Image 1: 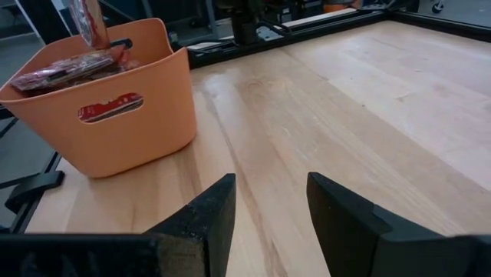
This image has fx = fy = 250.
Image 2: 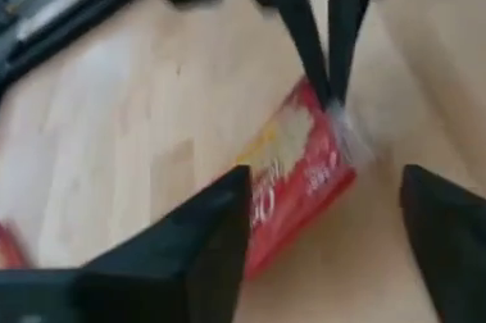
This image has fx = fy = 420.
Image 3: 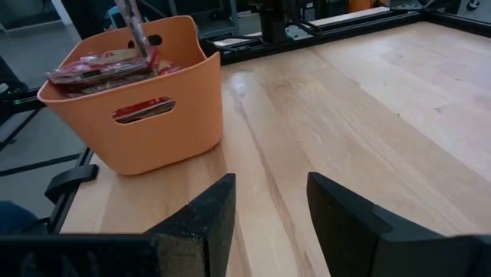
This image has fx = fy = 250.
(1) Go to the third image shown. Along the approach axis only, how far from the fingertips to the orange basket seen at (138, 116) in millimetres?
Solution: About 152 mm
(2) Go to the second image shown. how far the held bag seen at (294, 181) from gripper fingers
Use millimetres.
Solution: About 91 mm
